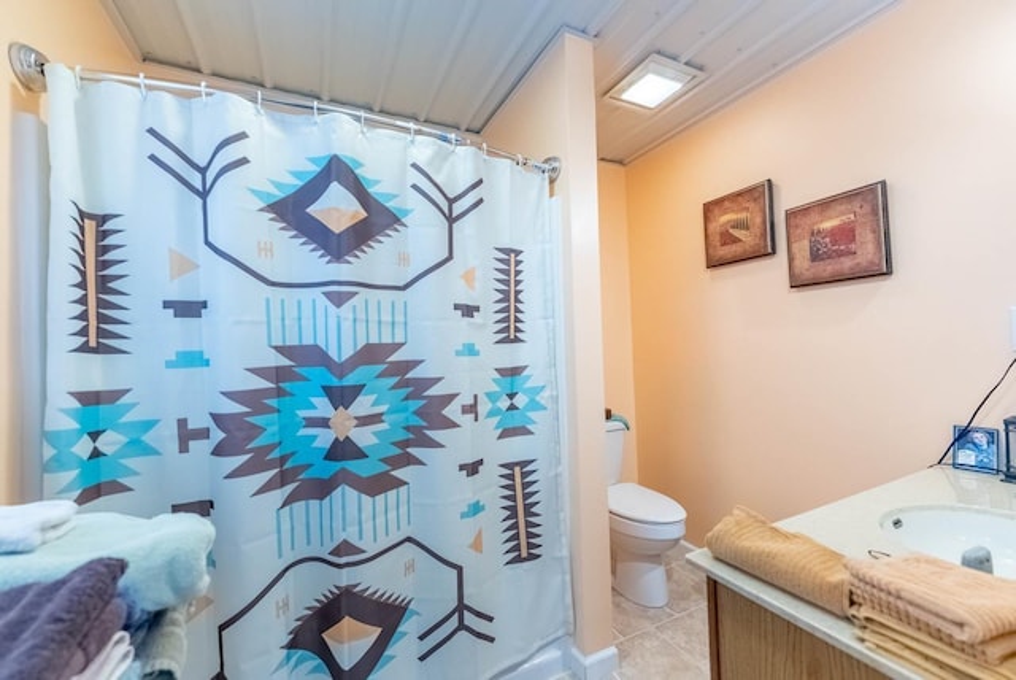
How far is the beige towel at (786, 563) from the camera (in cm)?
71.0
